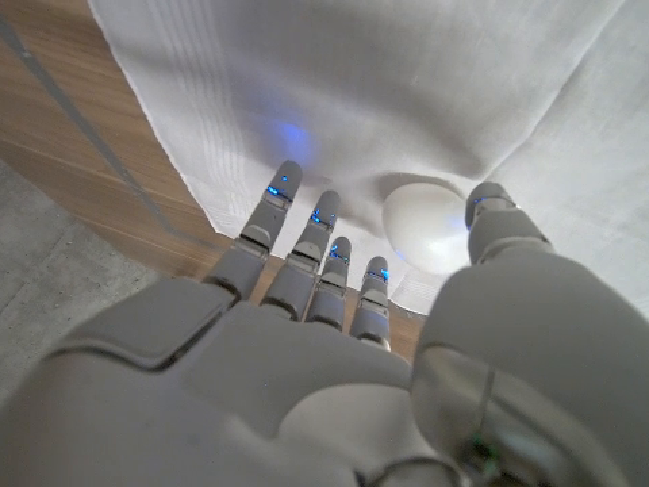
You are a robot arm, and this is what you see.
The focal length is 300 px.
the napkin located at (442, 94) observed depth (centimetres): 12.5
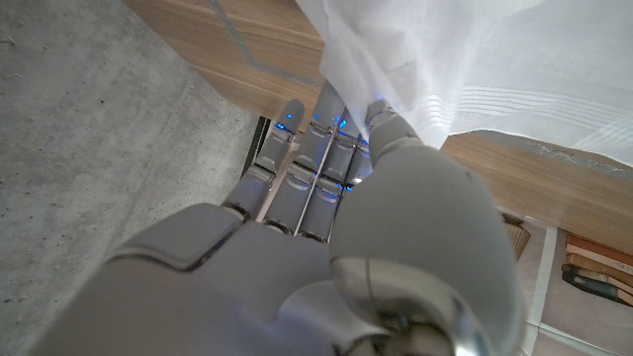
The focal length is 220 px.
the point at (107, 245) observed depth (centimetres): 43.2
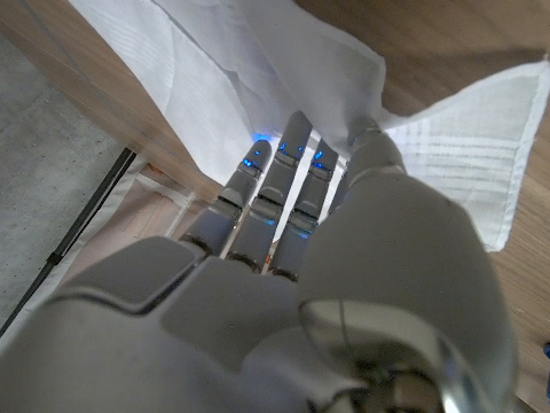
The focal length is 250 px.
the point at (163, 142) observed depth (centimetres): 33.7
